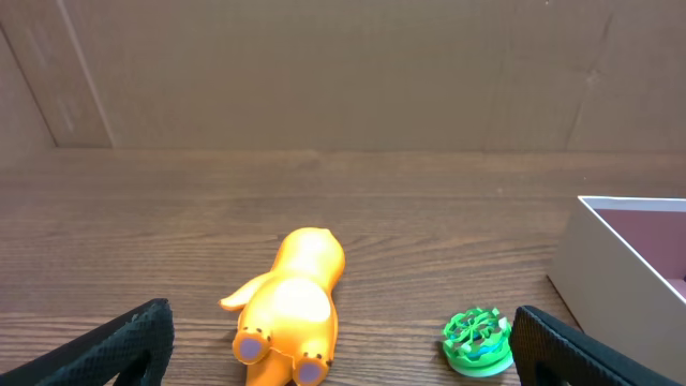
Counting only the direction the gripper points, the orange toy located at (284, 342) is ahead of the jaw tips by 83 mm.
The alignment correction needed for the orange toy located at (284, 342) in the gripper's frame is 37 mm left and 107 mm down.
